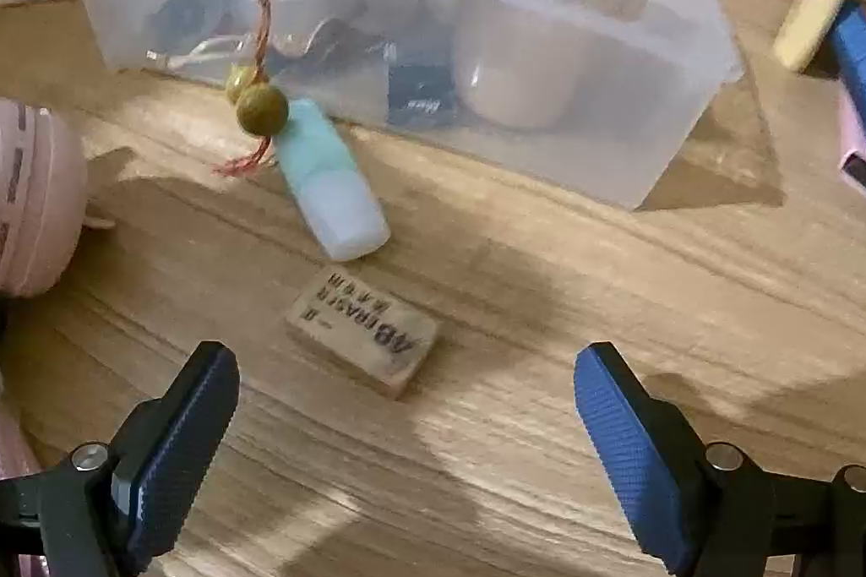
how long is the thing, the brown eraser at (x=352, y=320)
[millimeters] 39
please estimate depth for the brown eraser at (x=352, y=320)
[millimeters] 141
